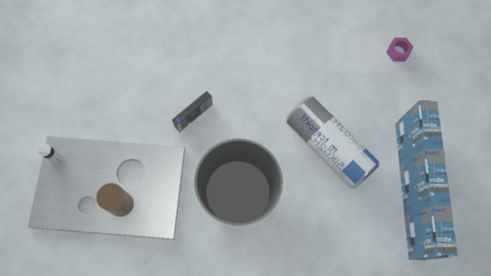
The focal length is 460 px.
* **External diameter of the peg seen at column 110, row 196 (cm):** 3.4 cm
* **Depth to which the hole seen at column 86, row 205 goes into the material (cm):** 0.8 cm
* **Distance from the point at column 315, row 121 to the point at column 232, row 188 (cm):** 14.6 cm
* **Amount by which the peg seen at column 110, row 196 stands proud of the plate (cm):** 5.8 cm
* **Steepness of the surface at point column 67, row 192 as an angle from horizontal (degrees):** 0°
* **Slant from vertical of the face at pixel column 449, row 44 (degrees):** 90°
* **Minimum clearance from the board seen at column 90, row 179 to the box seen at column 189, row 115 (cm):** 2.3 cm
